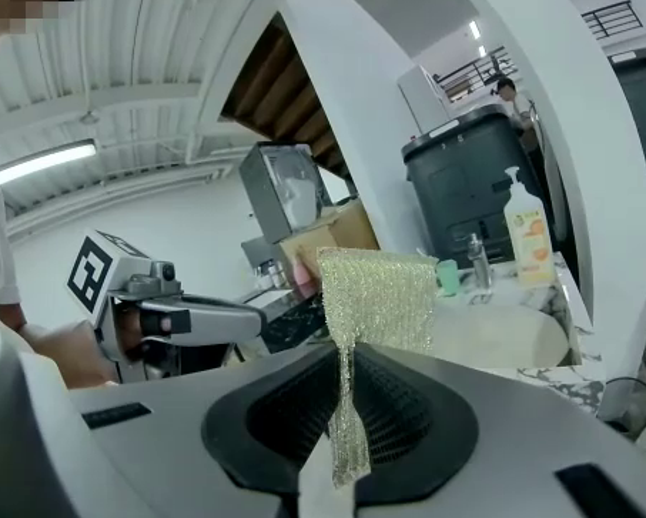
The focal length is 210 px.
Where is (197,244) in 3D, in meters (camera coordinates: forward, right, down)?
(3.011, -1.852, -0.181)

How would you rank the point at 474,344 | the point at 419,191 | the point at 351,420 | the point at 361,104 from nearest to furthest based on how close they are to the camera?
the point at 351,420
the point at 474,344
the point at 419,191
the point at 361,104

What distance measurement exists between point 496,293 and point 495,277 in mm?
80

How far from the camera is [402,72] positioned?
176.1 centimetres

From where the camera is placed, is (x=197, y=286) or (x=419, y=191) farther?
(x=197, y=286)

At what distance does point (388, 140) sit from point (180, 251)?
304.9 cm

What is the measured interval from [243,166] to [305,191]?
68.7 centimetres

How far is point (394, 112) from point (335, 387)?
180.0 centimetres

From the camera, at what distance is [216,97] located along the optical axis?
5.401 feet

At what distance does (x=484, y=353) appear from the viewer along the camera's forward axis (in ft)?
1.492

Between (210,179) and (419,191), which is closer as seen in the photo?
(419,191)

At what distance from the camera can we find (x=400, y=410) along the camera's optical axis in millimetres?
72

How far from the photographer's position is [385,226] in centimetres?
104.9

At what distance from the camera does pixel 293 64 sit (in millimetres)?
1560

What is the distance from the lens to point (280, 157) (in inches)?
69.93

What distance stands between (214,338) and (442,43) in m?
5.624

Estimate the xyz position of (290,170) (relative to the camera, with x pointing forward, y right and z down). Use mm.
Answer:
(1811, -303, -773)

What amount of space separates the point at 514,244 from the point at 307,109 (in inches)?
92.83

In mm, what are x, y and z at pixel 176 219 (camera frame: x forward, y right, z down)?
(2897, -2180, -541)

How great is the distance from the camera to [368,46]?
1.388 meters

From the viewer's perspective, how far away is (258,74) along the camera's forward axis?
159.3 centimetres

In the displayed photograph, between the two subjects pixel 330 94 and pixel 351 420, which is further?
pixel 330 94

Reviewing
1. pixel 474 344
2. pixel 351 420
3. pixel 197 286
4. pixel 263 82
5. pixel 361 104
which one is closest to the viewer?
pixel 351 420
